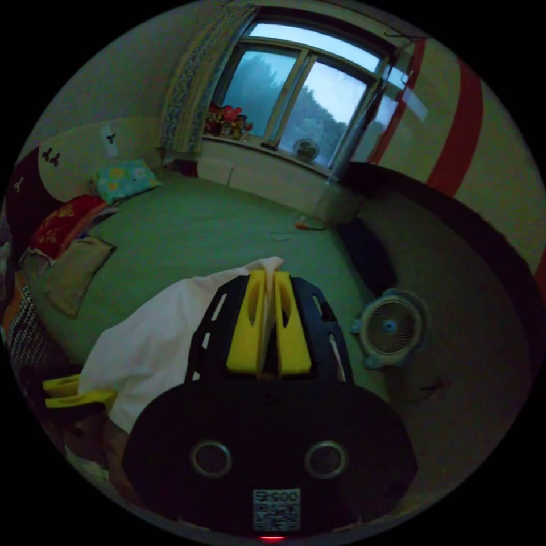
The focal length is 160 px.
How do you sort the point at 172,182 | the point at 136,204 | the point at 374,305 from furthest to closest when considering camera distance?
the point at 172,182 > the point at 136,204 > the point at 374,305

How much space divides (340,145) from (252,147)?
1328 mm

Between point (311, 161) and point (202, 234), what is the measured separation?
176.2 centimetres

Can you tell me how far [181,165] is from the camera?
177.8 centimetres

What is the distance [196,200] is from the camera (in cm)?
138.1

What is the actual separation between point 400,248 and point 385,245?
0.194m

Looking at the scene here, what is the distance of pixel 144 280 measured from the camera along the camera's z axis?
0.650 m

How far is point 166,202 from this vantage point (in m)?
1.210

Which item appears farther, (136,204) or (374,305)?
(136,204)

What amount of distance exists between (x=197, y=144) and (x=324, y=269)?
2.208m

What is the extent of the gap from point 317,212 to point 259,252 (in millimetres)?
1388

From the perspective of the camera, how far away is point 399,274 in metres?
1.156

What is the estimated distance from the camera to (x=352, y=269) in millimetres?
1396

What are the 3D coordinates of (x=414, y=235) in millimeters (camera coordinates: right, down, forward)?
(1213, -366, 1041)

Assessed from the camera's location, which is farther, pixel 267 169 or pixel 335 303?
pixel 267 169

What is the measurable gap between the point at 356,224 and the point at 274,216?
40.44 inches

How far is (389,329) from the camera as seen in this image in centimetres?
67.2

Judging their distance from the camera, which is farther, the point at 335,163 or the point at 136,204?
the point at 335,163

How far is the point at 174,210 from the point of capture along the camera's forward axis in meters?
1.159

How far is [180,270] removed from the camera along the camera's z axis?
2.532 feet

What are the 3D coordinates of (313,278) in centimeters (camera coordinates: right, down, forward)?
(27.6, 0.4, 109.3)

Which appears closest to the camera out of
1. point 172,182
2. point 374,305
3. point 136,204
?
point 374,305

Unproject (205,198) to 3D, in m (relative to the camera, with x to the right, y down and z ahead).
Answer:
(-0.714, -0.824, 1.466)
